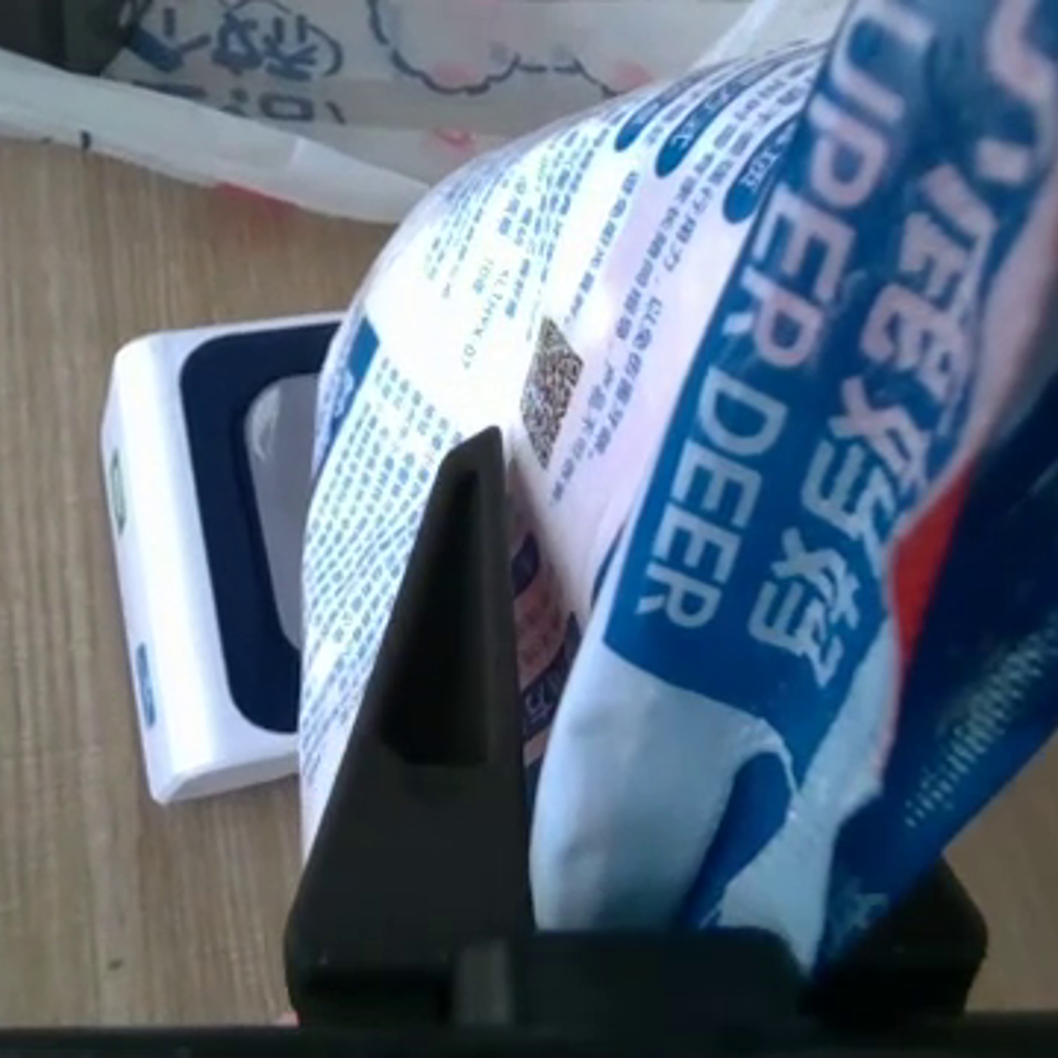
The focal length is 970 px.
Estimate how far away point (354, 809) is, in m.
0.075
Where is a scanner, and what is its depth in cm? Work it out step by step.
Position in the image: (210, 559)
Edge pixels: (179, 799), (225, 328)
Apparent span = sqrt((225 - 179)^2 + (799 - 328)^2) = 473 px
Physical span: about 10.0 cm
Distance from the camera = focal length * physical span / apparent span = 970 * 10.0 / 473 = 20.5 cm
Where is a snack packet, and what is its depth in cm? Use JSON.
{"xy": [771, 412], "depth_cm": 5.7}
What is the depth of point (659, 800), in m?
0.067
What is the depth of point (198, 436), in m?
0.201
